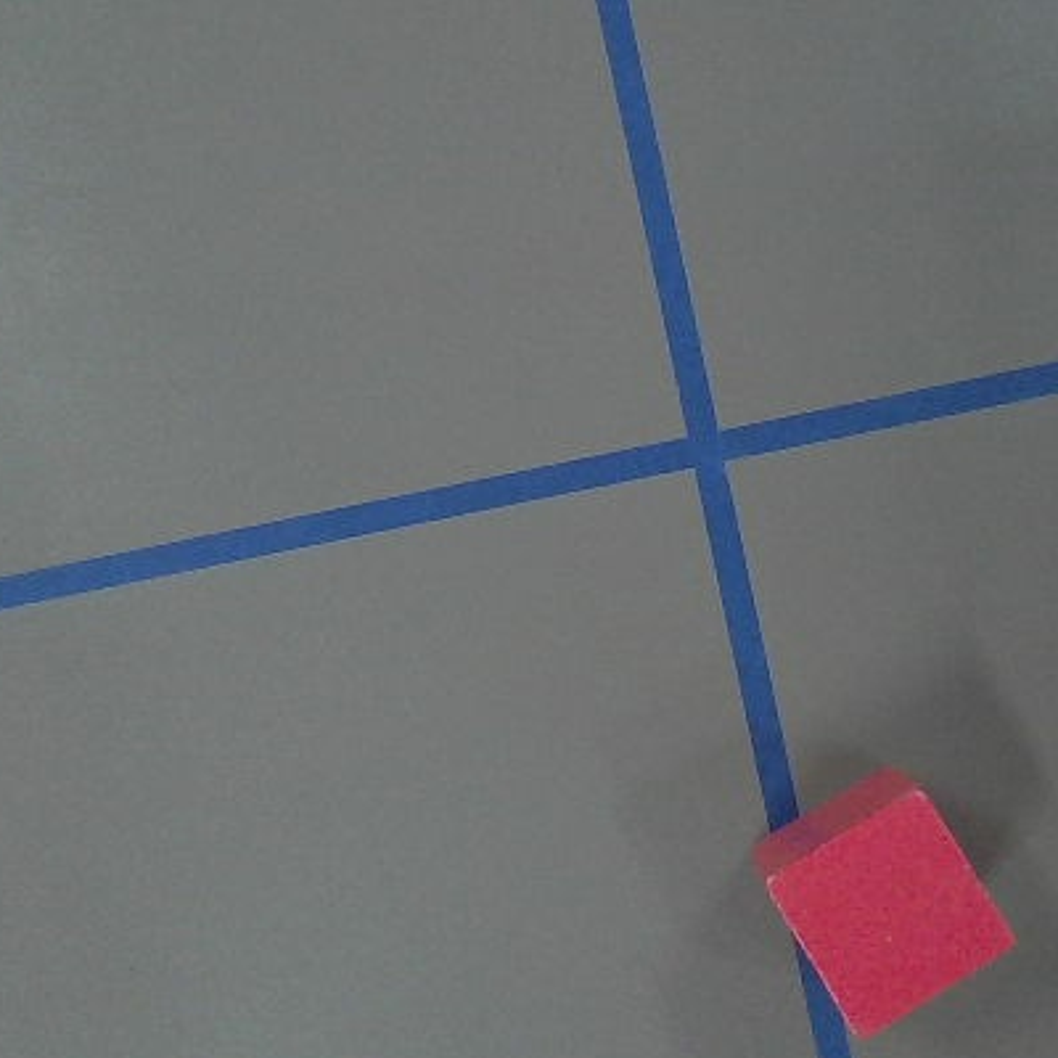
What width must the gripper clear to close on the red block at (876, 887)?
[A] 0.6 in
[B] 0.3 in
[C] 2.0 in
[D] 1.1 in
[C] 2.0 in
Checking: how far is the red block at (876, 887) from my camera right now?
[A] 13.4 in
[B] 3.1 in
[C] 6.5 in
[D] 27.7 in
[A] 13.4 in
